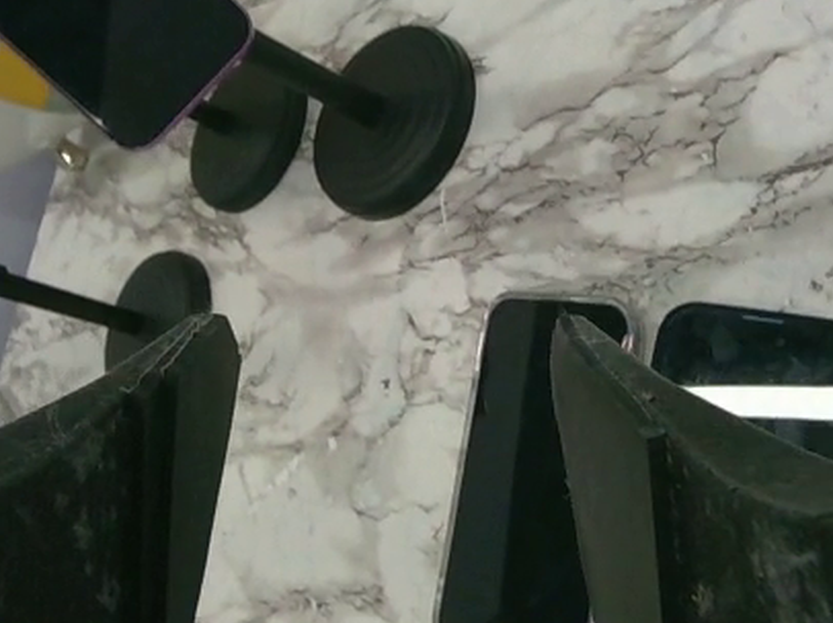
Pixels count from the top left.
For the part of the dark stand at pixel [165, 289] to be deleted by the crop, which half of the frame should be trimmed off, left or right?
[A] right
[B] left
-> [B] left
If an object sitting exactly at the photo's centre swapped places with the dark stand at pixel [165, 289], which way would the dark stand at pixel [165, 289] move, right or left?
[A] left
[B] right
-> [B] right
